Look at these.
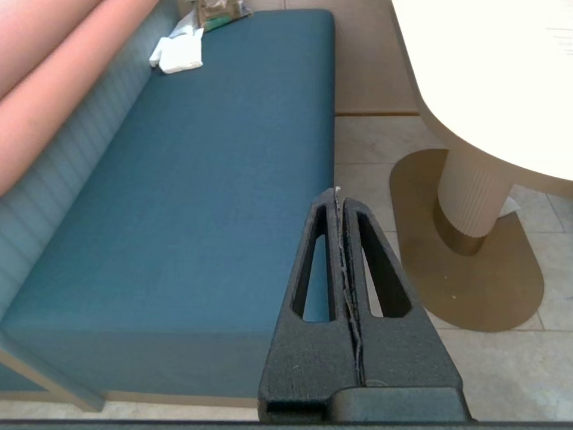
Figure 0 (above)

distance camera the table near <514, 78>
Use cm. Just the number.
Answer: 43
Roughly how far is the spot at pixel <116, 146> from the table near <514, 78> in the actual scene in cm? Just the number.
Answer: 80
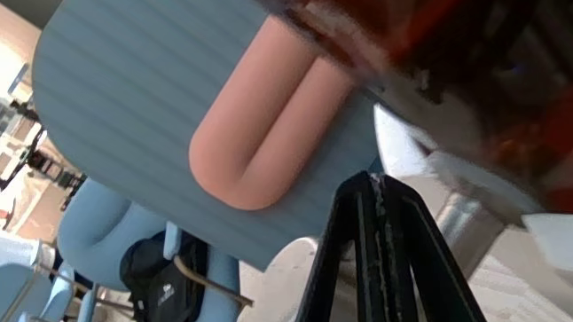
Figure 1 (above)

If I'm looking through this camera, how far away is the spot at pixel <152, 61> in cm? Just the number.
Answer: 113
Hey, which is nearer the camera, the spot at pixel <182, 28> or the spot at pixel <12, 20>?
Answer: spot at pixel <182, 28>
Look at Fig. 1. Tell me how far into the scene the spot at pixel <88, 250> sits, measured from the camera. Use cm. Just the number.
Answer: 184
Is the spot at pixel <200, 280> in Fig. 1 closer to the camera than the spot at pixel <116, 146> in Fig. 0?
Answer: No.
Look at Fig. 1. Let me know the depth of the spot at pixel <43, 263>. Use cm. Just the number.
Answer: 337
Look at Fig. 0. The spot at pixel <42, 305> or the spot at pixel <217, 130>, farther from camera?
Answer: spot at pixel <217, 130>
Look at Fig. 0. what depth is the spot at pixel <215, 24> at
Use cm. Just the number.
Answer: 134
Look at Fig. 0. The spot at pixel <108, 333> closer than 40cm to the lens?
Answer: No.
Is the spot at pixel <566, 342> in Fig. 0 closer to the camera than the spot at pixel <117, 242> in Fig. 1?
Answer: Yes.
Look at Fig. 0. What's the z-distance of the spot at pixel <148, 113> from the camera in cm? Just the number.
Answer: 99
